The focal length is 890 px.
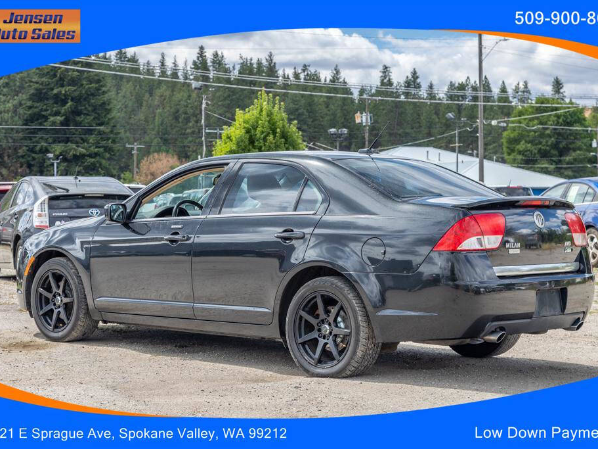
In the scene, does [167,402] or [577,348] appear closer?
[167,402]

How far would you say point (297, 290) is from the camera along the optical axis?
6442mm

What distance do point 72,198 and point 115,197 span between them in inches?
23.0

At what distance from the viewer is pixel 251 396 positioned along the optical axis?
19.0 ft

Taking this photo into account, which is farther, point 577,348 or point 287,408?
point 577,348

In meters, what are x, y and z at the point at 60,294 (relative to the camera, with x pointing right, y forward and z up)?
(-2.17, 8.11, -0.64)

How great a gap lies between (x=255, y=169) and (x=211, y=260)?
2.58 ft

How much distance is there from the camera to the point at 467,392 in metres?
5.78

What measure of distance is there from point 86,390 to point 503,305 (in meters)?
2.82

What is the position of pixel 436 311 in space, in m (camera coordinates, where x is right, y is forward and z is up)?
(0.89, 5.74, -0.57)

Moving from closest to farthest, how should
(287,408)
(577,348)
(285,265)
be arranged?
(287,408) → (285,265) → (577,348)

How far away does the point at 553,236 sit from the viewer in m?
6.14

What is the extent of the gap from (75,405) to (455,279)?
8.24ft

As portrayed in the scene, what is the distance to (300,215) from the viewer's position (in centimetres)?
647

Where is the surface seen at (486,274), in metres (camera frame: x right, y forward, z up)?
(1.21, 5.71, -0.32)

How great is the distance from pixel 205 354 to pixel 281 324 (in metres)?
1.23

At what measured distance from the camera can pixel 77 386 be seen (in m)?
6.12

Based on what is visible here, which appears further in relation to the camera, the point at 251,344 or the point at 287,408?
the point at 251,344

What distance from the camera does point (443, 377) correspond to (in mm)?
6357

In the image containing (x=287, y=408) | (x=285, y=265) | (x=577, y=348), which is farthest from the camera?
(x=577, y=348)

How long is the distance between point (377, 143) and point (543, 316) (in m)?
2.88

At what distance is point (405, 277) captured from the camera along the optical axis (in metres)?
5.81

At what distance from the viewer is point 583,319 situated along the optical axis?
633cm
